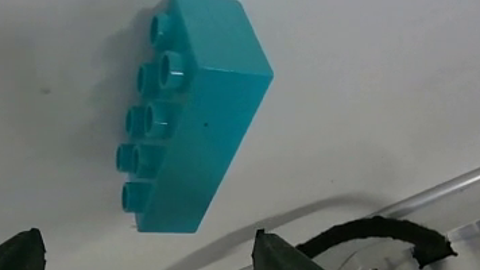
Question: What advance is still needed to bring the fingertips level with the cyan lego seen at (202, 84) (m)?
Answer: 0.011 m

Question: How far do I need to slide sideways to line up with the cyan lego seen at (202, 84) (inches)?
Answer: Right by 0.6 in

